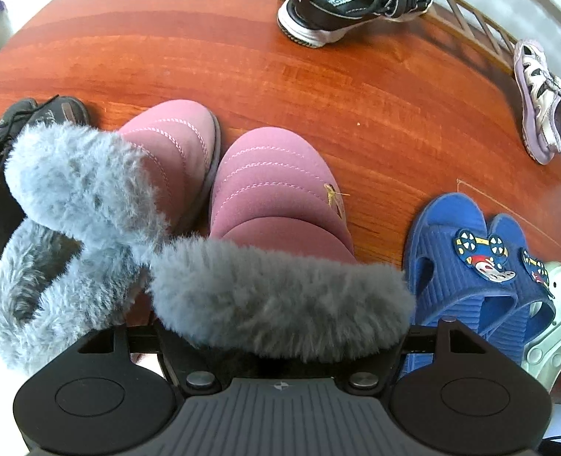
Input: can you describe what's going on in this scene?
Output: a black gripper is reaching in over a reddish-brown wooden surface with several shoes on it. there are pink quilted slippers with fluffy grey trim in the middle, blue sandals with a cartoon face on the right, and some sneakers around the edges.
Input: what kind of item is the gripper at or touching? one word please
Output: slipper
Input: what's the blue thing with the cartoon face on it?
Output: a blue slide sandal
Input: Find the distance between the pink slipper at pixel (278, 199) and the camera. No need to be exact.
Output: 11 centimeters
